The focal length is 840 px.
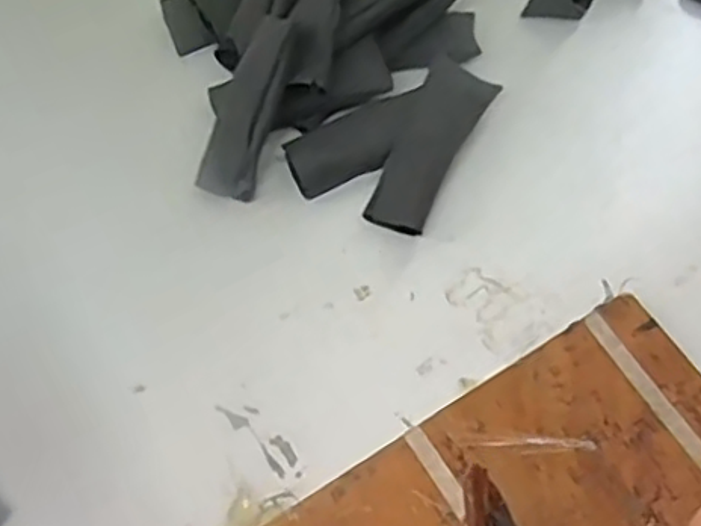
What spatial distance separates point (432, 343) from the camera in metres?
0.441

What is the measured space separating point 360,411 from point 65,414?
0.152m

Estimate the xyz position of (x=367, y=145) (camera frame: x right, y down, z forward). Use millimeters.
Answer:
(11, -68, 490)

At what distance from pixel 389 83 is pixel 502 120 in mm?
70

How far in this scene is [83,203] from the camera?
51.3 centimetres

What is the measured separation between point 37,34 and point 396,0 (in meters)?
0.286

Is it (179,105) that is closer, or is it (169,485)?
(169,485)

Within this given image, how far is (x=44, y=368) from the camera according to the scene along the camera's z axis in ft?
1.519

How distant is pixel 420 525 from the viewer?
38.2 centimetres

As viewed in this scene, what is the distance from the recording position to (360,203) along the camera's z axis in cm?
47.8

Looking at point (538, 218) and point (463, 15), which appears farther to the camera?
point (463, 15)

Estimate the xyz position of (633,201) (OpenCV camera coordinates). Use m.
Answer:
(0.161, -0.035, 0.468)

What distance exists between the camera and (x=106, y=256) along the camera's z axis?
494mm

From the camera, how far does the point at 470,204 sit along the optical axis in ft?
1.551

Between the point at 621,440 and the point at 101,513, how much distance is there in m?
0.254

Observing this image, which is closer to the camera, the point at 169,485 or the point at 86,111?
the point at 169,485

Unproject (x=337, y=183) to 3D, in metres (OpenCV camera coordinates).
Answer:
(-0.007, -0.046, 0.489)

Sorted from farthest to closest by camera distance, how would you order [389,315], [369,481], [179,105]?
[179,105]
[389,315]
[369,481]

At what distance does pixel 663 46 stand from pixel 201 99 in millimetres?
287

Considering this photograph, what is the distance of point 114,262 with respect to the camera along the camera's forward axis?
49.1 centimetres

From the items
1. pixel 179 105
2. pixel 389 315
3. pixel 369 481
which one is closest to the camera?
pixel 369 481

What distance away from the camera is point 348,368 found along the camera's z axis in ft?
1.446

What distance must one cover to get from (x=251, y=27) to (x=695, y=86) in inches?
10.63
